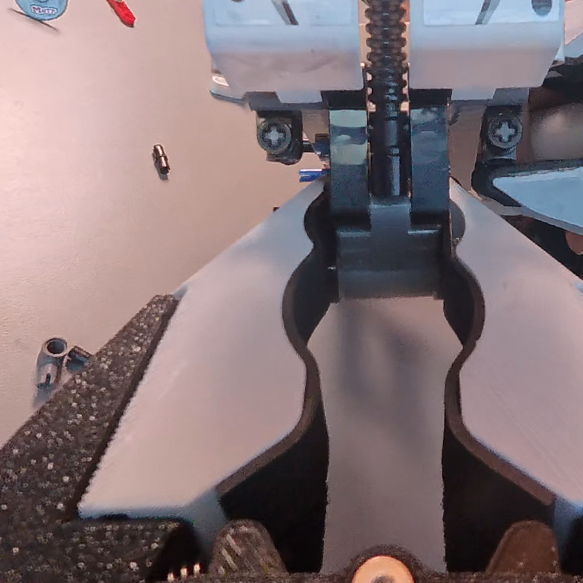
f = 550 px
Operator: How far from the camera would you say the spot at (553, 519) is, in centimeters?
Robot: Around 6.2 cm.
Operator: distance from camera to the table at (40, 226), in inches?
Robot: Its depth is about 9.1 in.
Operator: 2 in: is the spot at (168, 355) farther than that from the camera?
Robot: yes
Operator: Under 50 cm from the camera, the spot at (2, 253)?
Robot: yes
